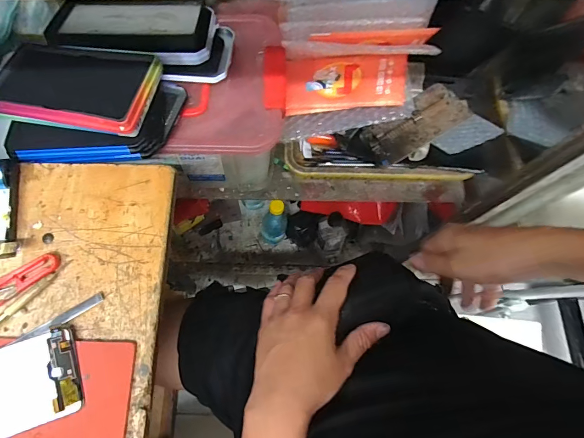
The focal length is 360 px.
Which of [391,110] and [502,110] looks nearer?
[391,110]

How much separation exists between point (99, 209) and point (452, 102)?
1.397 ft

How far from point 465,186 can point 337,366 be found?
378 millimetres

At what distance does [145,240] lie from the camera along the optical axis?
34.3cm

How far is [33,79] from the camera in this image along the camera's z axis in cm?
37.5

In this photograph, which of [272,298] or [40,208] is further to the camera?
[272,298]

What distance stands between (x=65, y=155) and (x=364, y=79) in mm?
373

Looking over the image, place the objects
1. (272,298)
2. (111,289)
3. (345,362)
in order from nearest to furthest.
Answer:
(111,289), (345,362), (272,298)

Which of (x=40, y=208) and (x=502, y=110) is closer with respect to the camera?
(x=40, y=208)

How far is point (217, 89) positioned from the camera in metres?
0.439

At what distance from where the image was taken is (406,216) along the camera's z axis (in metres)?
0.838

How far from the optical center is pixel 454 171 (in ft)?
1.646

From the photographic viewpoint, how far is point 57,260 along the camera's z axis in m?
0.323

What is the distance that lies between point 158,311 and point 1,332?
142 millimetres

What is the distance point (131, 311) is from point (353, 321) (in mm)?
221

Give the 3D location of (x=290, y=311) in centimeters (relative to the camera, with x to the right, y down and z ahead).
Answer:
(-0.4, 9.7, 38.6)

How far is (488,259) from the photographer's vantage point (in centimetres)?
37.4

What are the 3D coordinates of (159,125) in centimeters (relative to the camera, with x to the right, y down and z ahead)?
(-14.9, -10.5, 39.2)

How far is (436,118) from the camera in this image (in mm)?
476

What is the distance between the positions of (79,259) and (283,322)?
212 mm

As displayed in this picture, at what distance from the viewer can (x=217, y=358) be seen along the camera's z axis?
47.3 cm

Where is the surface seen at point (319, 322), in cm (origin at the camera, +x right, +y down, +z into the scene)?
(2.5, 10.2, 36.4)

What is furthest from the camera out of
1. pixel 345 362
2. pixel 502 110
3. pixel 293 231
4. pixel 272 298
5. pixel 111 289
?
pixel 293 231
